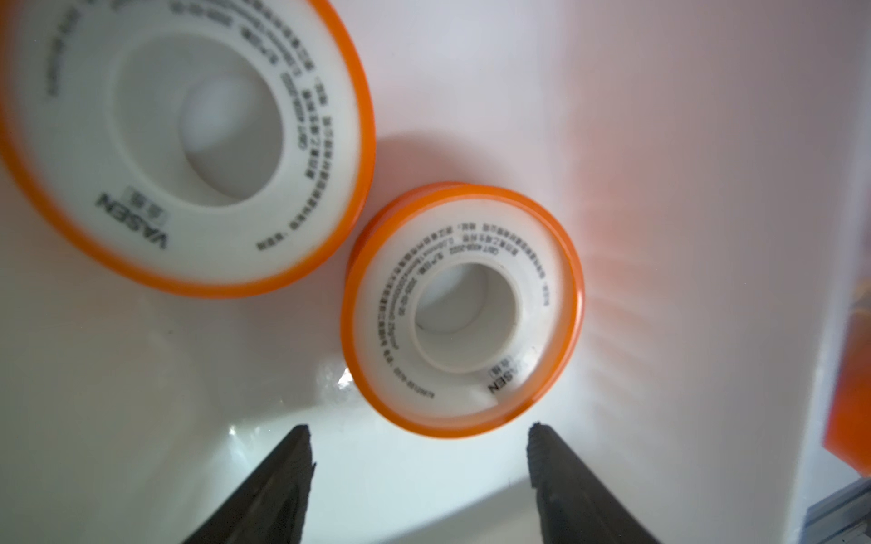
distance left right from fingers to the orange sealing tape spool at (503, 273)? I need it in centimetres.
1.9 centimeters to the right.
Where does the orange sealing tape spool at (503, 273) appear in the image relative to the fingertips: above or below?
Above.
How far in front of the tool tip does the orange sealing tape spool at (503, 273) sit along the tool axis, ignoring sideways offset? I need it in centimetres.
1.0 centimeters.
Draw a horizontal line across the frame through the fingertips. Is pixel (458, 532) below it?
Yes.
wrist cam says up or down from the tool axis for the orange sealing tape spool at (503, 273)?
Up.
